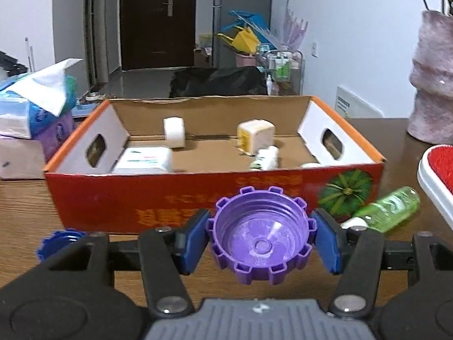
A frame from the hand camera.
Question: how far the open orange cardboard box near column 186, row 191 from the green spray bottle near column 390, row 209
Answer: Roughly 0.196 meters in a straight line.

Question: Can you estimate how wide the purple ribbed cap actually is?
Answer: 0.049 meters

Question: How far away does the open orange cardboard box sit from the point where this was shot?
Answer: Roughly 0.254 meters from the viewpoint.

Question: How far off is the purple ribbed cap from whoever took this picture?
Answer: The purple ribbed cap sits about 0.147 meters away.

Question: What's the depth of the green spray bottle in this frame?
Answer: About 0.279 meters.

